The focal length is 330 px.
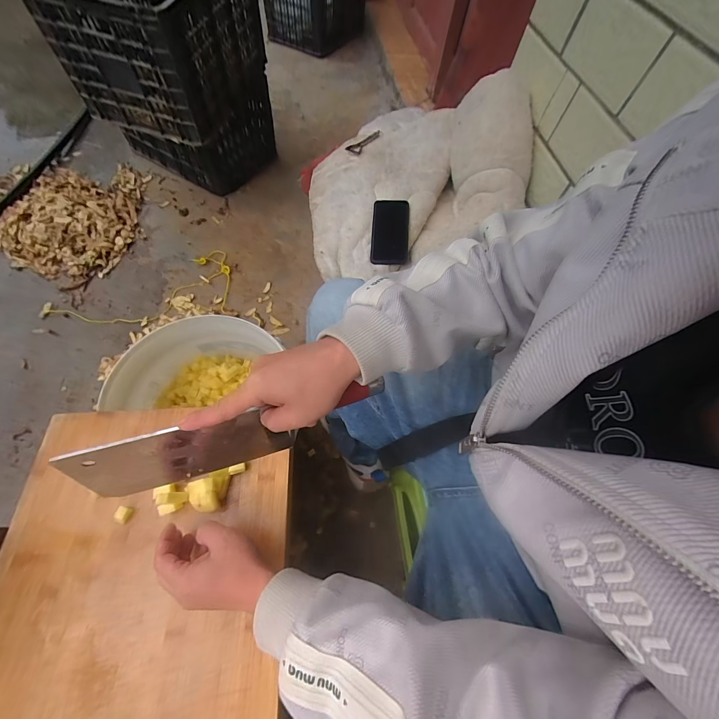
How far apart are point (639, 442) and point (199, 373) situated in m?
0.69

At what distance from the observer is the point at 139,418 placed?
18.52 inches

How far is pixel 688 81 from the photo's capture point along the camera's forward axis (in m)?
0.44

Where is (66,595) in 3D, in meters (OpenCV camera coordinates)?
(-0.337, 0.271, 0.379)

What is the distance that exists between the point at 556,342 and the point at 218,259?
1.11 m

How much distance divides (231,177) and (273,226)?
30.6 cm

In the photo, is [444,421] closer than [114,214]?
Yes

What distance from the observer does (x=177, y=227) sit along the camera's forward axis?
113.6 cm

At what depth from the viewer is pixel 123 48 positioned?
75.3 cm

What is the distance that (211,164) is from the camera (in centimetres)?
117.3

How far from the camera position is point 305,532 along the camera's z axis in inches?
28.51

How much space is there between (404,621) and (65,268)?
1.29 metres

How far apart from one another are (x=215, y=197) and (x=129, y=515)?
3.812ft

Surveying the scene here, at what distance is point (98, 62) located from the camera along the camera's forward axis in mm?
803

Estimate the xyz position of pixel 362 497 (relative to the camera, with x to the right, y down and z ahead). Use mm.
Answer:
(6, 317, 754)

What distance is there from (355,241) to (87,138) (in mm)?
1489

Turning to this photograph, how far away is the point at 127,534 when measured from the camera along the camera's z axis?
40.9 centimetres

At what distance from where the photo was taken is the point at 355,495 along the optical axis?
0.76m

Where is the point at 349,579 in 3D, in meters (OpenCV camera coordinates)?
(-0.010, 0.210, 0.314)

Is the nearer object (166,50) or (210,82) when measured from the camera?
(166,50)

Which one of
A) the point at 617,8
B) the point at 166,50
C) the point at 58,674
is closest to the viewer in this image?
the point at 58,674

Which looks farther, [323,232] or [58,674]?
[323,232]

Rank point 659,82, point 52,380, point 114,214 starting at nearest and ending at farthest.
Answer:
point 659,82 < point 52,380 < point 114,214
